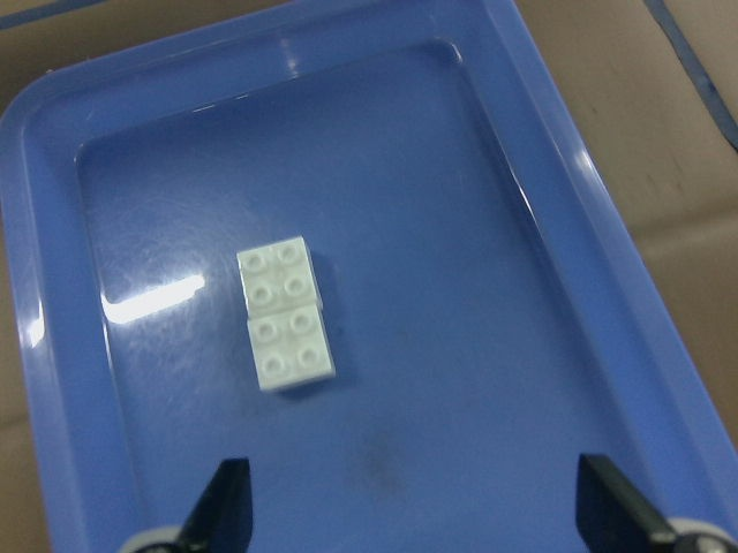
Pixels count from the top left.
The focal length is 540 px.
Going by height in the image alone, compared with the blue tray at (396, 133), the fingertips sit lower.
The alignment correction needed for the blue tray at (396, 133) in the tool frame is 1 millimetre to the right and 119 millimetres up.
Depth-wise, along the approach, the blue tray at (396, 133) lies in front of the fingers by 139 millimetres.
